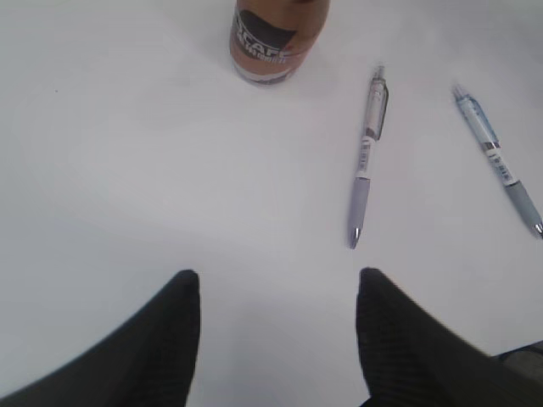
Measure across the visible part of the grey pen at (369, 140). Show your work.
Actual span ≈ 14.2 cm
Opposite edges: (350, 246), (383, 67)
Span in pixels = √((383 - 350)² + (246 - 67)²) = 182 px
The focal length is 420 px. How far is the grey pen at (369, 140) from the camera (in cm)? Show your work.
Depth = focal length × actual span / span in pixels = 420 × 14.2 / 182 = 32.8 cm
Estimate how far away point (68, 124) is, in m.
0.279
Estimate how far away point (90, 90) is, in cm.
28.4
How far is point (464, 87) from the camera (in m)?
0.341
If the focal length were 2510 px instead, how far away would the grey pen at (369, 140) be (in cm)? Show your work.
Depth = focal length × actual span / span in pixels = 2510 × 14.2 / 182 = 195.8 cm
